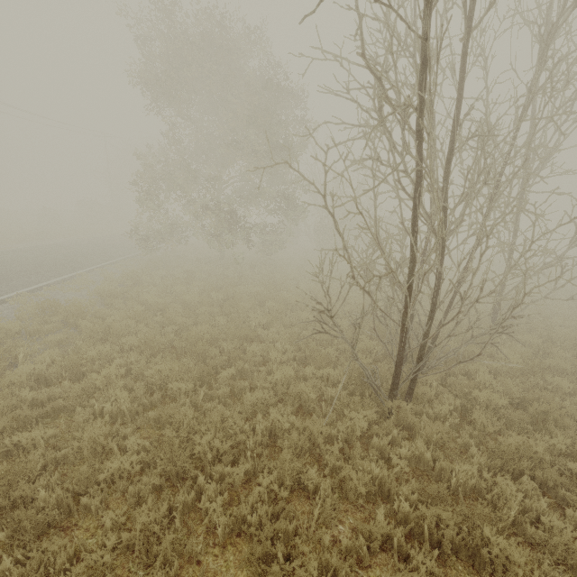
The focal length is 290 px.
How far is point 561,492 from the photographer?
14.4 feet

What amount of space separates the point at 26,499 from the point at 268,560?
3.14 metres

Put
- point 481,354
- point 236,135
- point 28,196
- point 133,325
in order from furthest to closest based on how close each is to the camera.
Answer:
point 28,196 > point 236,135 > point 133,325 > point 481,354

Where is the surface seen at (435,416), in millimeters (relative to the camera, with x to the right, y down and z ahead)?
(3074, 2660, 6016)

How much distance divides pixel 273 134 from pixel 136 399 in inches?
518

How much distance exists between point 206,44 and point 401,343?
57.3 feet

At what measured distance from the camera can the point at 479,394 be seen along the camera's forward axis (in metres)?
6.14

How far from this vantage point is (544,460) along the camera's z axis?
501 cm

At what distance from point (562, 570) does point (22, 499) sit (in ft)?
22.3

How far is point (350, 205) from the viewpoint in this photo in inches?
1315

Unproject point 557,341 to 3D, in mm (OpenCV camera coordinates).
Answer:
(9175, 1798, 9836)

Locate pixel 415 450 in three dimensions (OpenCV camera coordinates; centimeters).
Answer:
(213, 272, 486)

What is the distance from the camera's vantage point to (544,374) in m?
7.34

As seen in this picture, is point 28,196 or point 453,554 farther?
point 28,196

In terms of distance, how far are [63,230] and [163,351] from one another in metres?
28.1

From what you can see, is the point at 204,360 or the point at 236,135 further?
the point at 236,135

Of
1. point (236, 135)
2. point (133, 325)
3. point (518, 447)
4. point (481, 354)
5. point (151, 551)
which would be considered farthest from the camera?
point (236, 135)

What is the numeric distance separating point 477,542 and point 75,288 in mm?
14321

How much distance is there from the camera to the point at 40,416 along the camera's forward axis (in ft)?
17.0

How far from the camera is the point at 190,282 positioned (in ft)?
45.2

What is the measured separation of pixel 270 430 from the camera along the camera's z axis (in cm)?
518

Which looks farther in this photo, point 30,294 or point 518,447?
point 30,294
